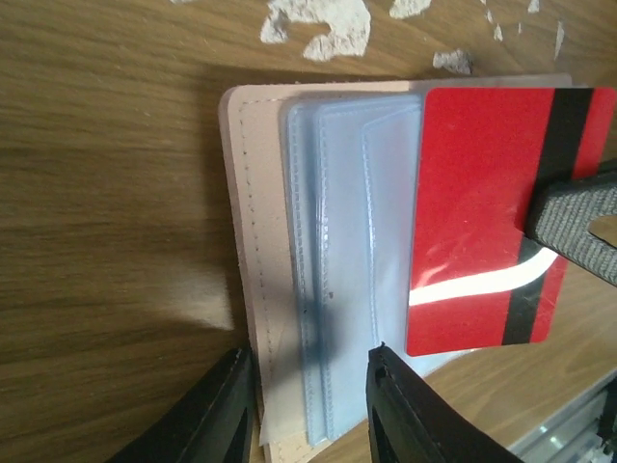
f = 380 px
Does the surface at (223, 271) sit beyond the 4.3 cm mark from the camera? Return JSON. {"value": true}
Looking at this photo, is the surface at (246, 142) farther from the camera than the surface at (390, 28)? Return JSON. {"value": false}
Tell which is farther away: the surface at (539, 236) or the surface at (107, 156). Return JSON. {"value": "surface at (539, 236)"}
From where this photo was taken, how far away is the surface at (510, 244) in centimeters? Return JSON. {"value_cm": 12}
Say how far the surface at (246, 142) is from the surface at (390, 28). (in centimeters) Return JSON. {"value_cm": 6}
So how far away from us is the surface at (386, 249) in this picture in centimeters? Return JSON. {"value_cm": 11}
